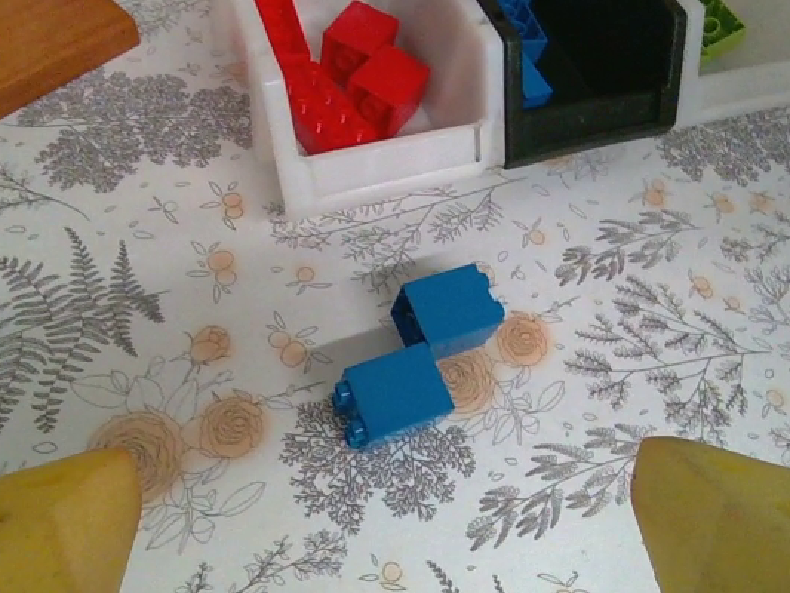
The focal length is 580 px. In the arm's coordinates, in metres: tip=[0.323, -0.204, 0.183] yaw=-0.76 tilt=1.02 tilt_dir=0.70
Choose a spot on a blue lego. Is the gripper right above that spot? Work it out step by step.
Blue lego: at (387, 395)
Going straight down, the gripper lands at: (316, 559)
Error right in the image ~ 0.026 m
Error up in the image ~ 0.059 m
Image right, in the arm's axes = (cos(yaw), sin(yaw)) = (cos(-0.76), sin(-0.76)) = (0.725, -0.689)
Image up, in the arm's axes = (-sin(yaw), cos(yaw)) = (0.689, 0.725)
Move = error right * image right + error up * image up = 0.026 * (0.725, -0.689) + 0.059 * (0.689, 0.725) = (0.060, 0.025) m
Goal = tip + move = (0.323, -0.204) + (0.060, 0.025) = (0.383, -0.179) m
Length of the move = sqrt(0.060**2 + 0.025**2) = 0.065 m
Lined up (within 0.02 m)? 0.065 >= 0.02, so no
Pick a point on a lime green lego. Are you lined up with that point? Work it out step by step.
Lime green lego: at (722, 30)
Going straight down, the gripper lands at: (316, 559)
Error right in the image ~ 0.265 m
Error up in the image ~ 0.322 m
Image right, in the arm's axes = (cos(yaw), sin(yaw)) = (cos(-0.76), sin(-0.76)) = (0.725, -0.689)
Image up, in the arm's axes = (-sin(yaw), cos(yaw)) = (0.689, 0.725)
Move = error right * image right + error up * image up = 0.265 * (0.725, -0.689) + 0.322 * (0.689, 0.725) = (0.414, 0.051) m
Goal = tip + move = (0.323, -0.204) + (0.414, 0.051) = (0.737, -0.153) m
Length of the move = sqrt(0.414**2 + 0.051**2) = 0.417 m
Lined up (within 0.02 m)? 0.417 >= 0.02, so no
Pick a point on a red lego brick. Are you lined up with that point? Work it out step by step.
Red lego brick: at (360, 30)
Going straight down, the gripper lands at: (316, 559)
Error right in the image ~ 0.012 m
Error up in the image ~ 0.272 m
Image right, in the arm's axes = (cos(yaw), sin(yaw)) = (cos(-0.76), sin(-0.76)) = (0.725, -0.689)
Image up, in the arm's axes = (-sin(yaw), cos(yaw)) = (0.689, 0.725)
Move = error right * image right + error up * image up = 0.012 * (0.725, -0.689) + 0.272 * (0.689, 0.725) = (0.196, 0.189) m
Goal = tip + move = (0.323, -0.204) + (0.196, 0.189) = (0.519, -0.015) m
Length of the move = sqrt(0.196**2 + 0.189**2) = 0.272 m
Lined up (within 0.02 m)? 0.272 >= 0.02, so no
